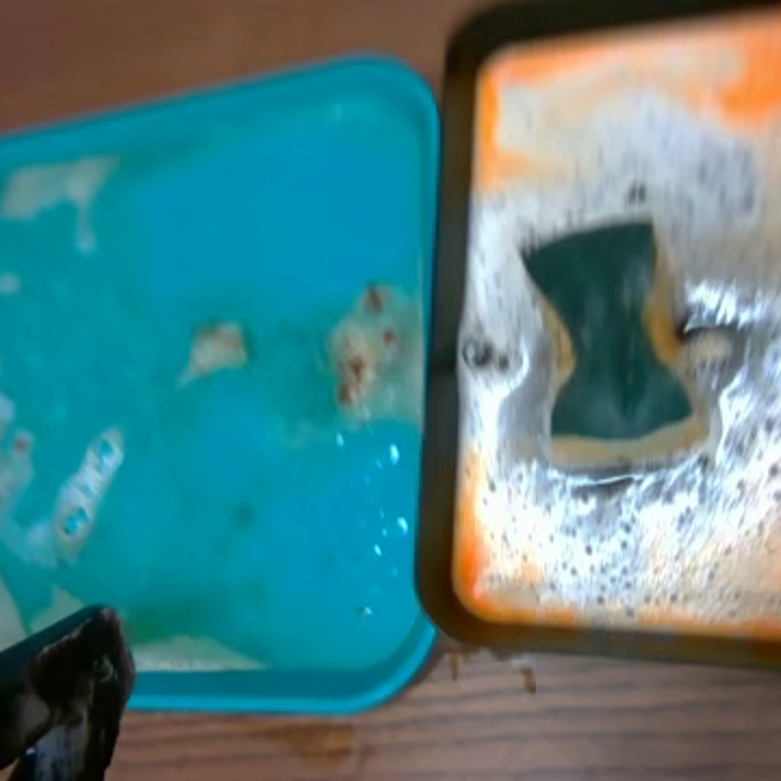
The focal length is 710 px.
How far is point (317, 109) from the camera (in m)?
0.372
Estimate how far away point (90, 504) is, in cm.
34.7
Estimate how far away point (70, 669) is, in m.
0.083
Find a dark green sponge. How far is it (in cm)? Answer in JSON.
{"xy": [608, 326], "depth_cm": 26.8}
